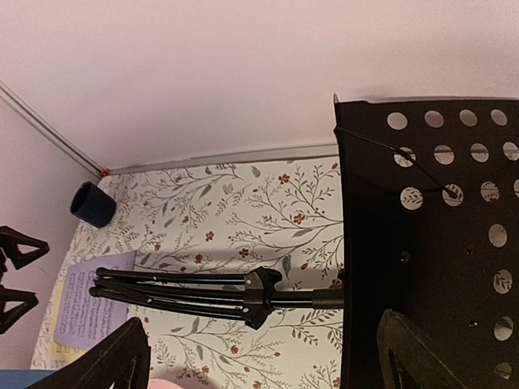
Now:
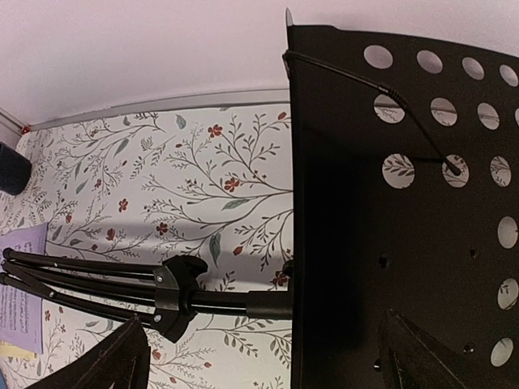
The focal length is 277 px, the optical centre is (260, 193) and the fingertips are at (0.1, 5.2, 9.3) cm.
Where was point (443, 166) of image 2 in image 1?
[443, 192]
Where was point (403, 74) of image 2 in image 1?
[414, 132]
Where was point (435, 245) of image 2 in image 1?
[439, 246]
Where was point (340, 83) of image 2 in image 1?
[371, 143]
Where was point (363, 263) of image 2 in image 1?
[390, 260]
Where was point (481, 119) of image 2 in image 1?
[473, 156]
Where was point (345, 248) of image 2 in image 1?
[378, 250]
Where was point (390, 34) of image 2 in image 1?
[405, 102]
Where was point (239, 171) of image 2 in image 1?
[304, 208]
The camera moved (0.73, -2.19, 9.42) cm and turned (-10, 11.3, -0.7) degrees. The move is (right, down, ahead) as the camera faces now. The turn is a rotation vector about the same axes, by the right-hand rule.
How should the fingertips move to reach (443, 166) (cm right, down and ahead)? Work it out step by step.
In image 1: (443, 192)
Lens distortion: too large to triangulate
Depth by eye ~ 15.0 cm
Right of the camera ~ 11.7 cm
Down from the camera ~ -1.7 cm
Offset = (right, down, depth) - fingertips = (11.7, -1.7, 15.0) - (0.1, 5.2, 9.3) = (11.6, -6.9, 5.7) cm
Between the fingers? no
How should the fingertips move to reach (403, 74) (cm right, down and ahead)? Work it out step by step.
In image 1: (414, 132)
Lens distortion: too large to triangulate
Depth by eye ~ 16.5 cm
Right of the camera ~ 10.1 cm
Down from the camera ~ -8.3 cm
Offset = (right, down, depth) - fingertips = (10.1, -8.3, 16.5) - (0.1, 5.2, 9.3) = (10.0, -13.5, 7.2) cm
Between the fingers? no
